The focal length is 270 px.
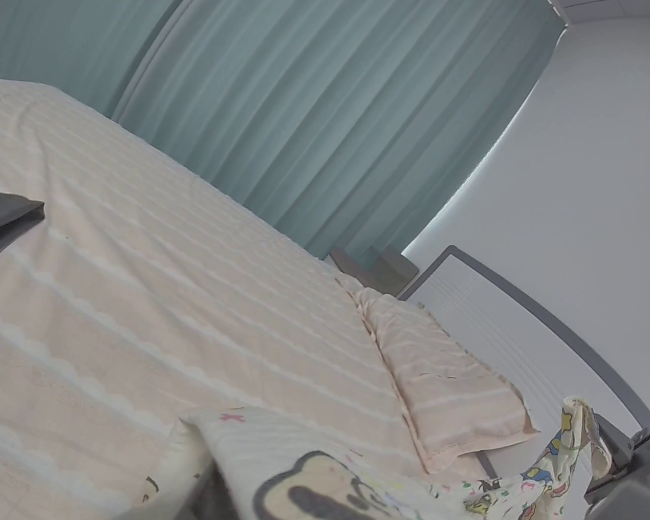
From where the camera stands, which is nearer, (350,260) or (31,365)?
(31,365)

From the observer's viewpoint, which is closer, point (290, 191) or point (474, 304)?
point (474, 304)

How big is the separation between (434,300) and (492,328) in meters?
0.309

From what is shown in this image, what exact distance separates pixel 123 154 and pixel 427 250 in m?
1.428

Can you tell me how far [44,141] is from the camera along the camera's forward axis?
0.342 metres

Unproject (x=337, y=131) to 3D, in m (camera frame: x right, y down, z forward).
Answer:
(0.081, -0.629, 1.266)

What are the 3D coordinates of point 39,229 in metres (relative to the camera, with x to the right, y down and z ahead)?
(-0.342, -0.048, 0.203)

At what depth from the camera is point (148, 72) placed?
0.936 m

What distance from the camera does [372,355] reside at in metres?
0.654

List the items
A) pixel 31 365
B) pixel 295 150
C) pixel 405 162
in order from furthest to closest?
pixel 405 162 > pixel 295 150 > pixel 31 365

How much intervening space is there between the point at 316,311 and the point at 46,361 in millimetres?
556

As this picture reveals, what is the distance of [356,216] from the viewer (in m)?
1.515

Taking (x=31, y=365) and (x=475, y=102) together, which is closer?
(x=31, y=365)

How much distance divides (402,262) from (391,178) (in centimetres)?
45.8

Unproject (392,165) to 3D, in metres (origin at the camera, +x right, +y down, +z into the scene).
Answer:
(0.378, -0.510, 1.427)

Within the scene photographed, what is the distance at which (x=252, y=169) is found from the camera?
1256 mm

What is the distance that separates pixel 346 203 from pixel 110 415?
1.423 metres

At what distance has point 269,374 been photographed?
13.11 inches

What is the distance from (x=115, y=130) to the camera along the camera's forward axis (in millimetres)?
713

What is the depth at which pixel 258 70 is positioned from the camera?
1.087 metres

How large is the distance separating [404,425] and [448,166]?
4.717ft

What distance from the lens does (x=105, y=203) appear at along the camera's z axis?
1.156 ft

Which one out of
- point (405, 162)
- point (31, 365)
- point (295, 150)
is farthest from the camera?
point (405, 162)
